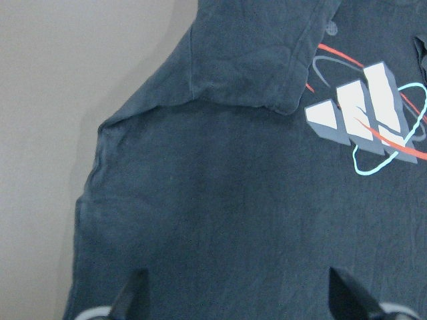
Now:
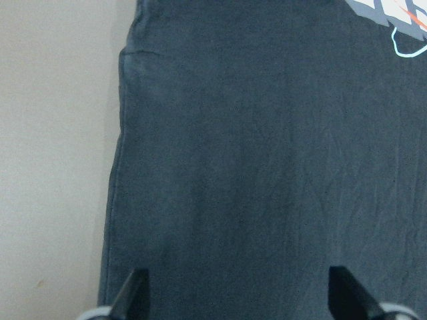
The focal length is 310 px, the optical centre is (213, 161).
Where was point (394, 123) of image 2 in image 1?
[349, 243]
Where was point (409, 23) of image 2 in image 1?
[371, 139]
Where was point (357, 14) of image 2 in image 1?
[320, 136]
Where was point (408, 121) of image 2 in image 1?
[364, 239]
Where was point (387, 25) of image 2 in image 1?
[349, 143]
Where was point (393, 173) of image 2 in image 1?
hidden
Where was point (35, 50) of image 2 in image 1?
out of view
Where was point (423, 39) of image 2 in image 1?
[384, 154]
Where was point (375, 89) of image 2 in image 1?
[332, 211]
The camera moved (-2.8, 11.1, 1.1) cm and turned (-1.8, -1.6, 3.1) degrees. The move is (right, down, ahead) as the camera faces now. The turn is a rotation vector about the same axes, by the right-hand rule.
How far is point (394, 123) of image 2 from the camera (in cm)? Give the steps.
Same point in image 1: (349, 243)
Lens distortion: small
Corrected for the turn = (349, 243) rotated by (1.8, 1.6, -3.1) degrees = (362, 226)
Disparity in y = 226 - 123 = 103 px
Pixels from centre = 226 - 161 = 65 px
Depth = (focal length × move down - pixels from centre × move ahead) / disparity = (310 × 11.1 - 65 × 1.1) / 103 = (3441 - 71.5) / 103 = 3369.5 / 103 = 32.7 cm
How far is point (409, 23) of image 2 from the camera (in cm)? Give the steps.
Same point in image 1: (371, 139)
Lens distortion: small
Corrected for the turn = (371, 139) rotated by (1.8, 1.6, -3.1) degrees = (381, 120)
Disparity in y = 120 - 23 = 97 px
Pixels from centre = 120 - 161 = -41 px
Depth = (focal length × move down - pixels from centre × move ahead) / disparity = (310 × 11.1 - (-41) × 1.1) / 97 = (3441 - (-45.1)) / 97 = 3486.1 / 97 = 35.9 cm
